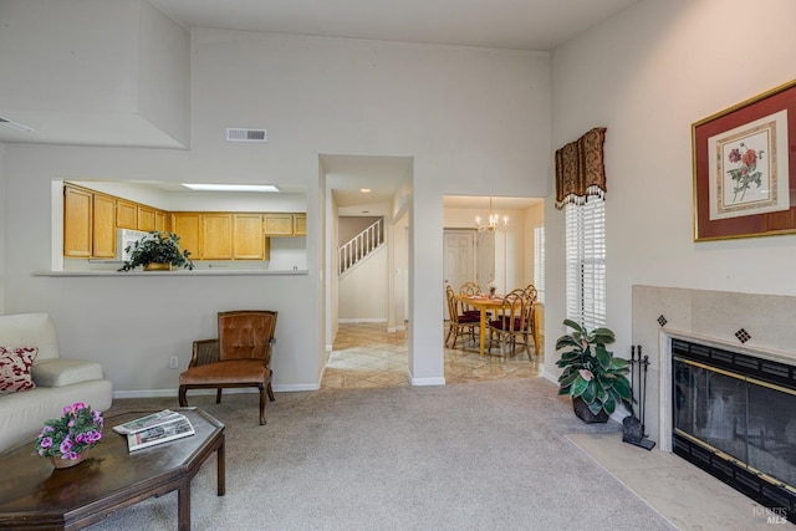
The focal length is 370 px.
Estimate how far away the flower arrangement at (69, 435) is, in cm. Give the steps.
Opposite edges: (40, 456), (99, 411)
Physical size ≈ 34.2 cm
Apparent size = √((99 − 40)² + (456 − 411)²) = 74 px
Distance = focal length × physical size / apparent size = 370 × 34.2 / 74 = 171.0 cm
